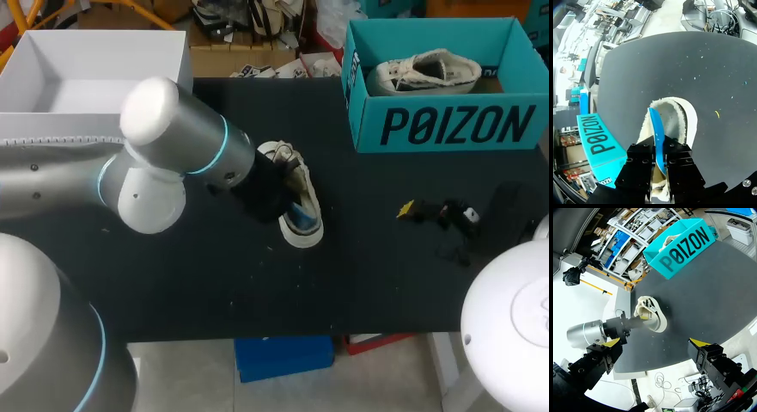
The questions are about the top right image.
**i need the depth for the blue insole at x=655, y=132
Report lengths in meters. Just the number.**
0.099

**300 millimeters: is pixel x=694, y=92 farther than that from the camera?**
No.

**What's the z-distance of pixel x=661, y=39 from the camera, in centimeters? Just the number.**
18.4

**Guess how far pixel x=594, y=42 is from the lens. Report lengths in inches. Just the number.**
100.0

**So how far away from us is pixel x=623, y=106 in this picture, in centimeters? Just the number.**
28.6

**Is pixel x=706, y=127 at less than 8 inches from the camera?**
Yes.

